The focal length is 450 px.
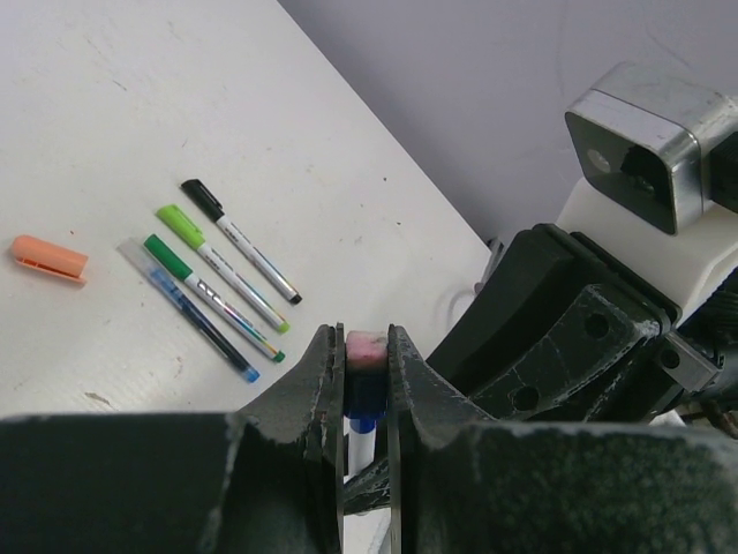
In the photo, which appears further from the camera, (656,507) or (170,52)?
(170,52)

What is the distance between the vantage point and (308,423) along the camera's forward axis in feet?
0.24

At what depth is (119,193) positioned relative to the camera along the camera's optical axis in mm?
346

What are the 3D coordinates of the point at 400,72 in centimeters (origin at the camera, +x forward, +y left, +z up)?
(61.2, -4.2, 28.5)

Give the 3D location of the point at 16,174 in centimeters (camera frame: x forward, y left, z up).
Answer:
(30.5, 24.1, 7.3)

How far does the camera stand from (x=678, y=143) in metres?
0.12

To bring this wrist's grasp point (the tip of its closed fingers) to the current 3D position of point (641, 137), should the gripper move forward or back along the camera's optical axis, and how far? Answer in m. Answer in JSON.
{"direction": "back", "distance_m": 0.027}

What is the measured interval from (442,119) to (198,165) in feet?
1.18

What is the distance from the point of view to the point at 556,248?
0.16 m

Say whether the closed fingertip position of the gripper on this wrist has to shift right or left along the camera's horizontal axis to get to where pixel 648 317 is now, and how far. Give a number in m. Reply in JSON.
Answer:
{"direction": "right", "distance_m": 0.084}

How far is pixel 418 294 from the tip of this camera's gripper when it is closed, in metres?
0.38

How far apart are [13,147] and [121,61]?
0.440 feet

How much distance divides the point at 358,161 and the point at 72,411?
15.67 inches

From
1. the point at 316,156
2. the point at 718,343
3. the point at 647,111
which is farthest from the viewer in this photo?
the point at 316,156

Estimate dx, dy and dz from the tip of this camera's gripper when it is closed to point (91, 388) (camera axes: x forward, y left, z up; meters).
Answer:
(0.135, 0.176, -0.050)

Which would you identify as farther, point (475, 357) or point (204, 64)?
point (204, 64)

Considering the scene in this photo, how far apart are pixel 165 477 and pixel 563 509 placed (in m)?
0.03

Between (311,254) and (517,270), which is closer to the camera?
(517,270)

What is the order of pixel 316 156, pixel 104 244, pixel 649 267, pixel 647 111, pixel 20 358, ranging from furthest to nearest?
pixel 316 156 → pixel 104 244 → pixel 20 358 → pixel 649 267 → pixel 647 111

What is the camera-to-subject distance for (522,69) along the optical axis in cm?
54.8

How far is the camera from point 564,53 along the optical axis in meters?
0.52

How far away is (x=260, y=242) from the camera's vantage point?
0.41 m

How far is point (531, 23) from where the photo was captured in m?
0.52

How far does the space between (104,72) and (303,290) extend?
9.90 inches

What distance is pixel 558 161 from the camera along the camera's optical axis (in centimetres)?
59.5

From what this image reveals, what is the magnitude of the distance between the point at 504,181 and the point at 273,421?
0.63 metres

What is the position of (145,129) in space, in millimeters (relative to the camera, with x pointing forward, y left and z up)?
(383, 191, 129)
